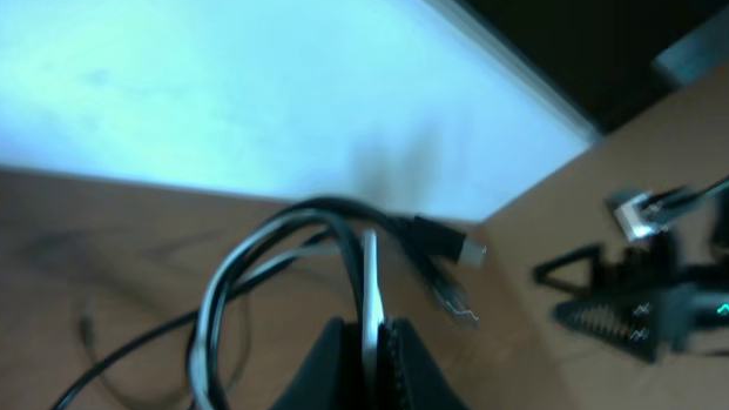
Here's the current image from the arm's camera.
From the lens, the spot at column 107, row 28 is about 31.9 cm away.
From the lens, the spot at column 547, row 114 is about 72.0 cm away.
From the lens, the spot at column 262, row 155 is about 52.4 cm away.
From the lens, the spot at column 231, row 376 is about 42.3 cm away.
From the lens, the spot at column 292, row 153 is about 54.6 cm away.
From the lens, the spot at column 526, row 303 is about 101.2 cm away.
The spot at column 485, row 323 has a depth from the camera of 83.4 cm.
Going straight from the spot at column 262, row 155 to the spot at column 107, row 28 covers 23.3 cm.
